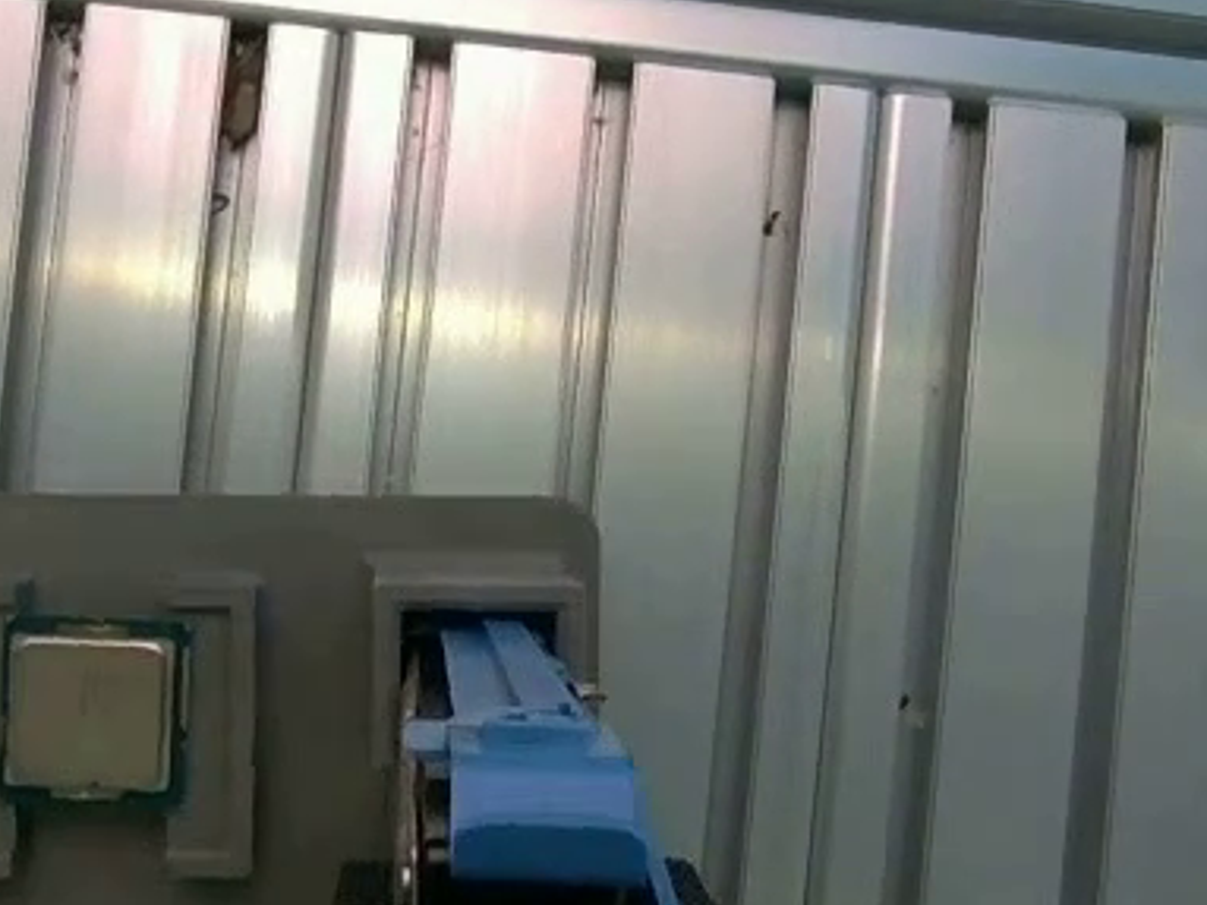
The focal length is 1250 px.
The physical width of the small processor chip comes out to 34 millimetres.
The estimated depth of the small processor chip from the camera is 241 millimetres.
